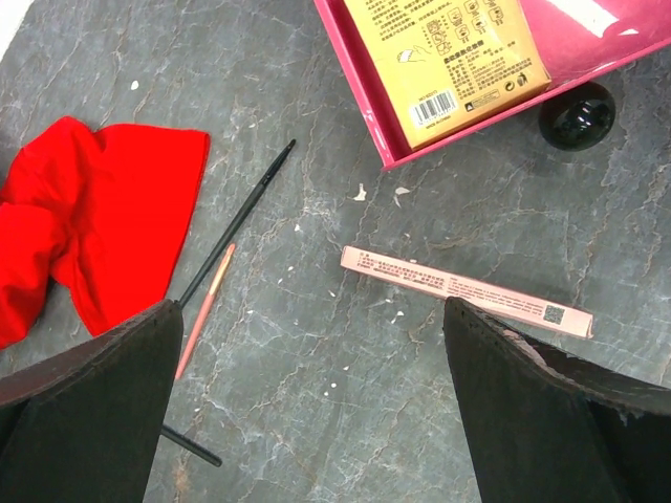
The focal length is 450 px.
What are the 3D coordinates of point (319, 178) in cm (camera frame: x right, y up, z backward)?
(-1.1, 4.6, -28.8)

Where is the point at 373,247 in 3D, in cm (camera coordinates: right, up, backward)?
(2.3, 0.2, -27.5)

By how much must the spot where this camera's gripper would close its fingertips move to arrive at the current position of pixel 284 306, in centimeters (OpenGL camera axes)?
(-2.5, -1.6, -14.3)

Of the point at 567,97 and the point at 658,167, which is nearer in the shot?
the point at 567,97

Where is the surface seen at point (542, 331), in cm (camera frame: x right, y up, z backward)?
(10.8, -4.2, -24.0)

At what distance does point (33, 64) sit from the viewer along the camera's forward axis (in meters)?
0.378

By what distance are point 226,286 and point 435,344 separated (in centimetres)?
14.1

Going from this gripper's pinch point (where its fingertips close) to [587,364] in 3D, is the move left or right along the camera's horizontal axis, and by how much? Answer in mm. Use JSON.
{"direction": "right", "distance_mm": 59}

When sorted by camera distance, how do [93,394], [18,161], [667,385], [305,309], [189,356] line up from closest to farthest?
1. [93,394]
2. [667,385]
3. [305,309]
4. [189,356]
5. [18,161]

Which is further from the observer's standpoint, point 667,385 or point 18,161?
point 18,161

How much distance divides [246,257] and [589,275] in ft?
0.660

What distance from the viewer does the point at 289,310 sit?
0.951ft

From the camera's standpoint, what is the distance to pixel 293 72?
0.981ft

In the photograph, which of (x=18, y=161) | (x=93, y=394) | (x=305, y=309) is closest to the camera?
(x=93, y=394)

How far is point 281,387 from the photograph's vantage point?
28.9cm

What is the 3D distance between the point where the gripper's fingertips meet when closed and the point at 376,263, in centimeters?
10.9

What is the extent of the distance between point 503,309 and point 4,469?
0.705 feet

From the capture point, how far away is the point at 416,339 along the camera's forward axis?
0.264 meters

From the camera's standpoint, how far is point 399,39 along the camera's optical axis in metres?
0.202

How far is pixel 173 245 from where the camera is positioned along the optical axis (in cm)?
31.7

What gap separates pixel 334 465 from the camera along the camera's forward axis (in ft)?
0.902

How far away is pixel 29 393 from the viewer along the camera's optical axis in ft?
0.238

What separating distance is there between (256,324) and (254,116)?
0.140 metres

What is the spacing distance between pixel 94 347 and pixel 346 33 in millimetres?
182

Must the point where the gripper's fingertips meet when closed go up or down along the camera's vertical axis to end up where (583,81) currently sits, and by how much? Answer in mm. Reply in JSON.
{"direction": "up", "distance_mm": 87}

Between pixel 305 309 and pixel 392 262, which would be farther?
pixel 305 309

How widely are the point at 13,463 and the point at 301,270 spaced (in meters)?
0.227
